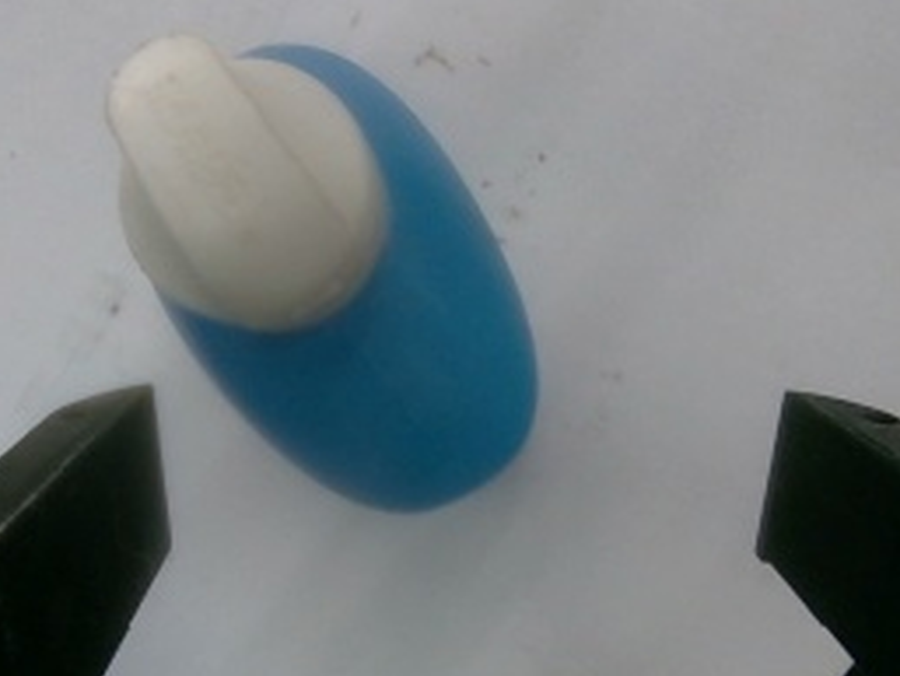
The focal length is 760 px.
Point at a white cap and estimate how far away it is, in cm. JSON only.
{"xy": [243, 176], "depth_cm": 8.6}
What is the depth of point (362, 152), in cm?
9.2
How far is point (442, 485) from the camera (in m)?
0.129
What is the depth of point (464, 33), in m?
0.278
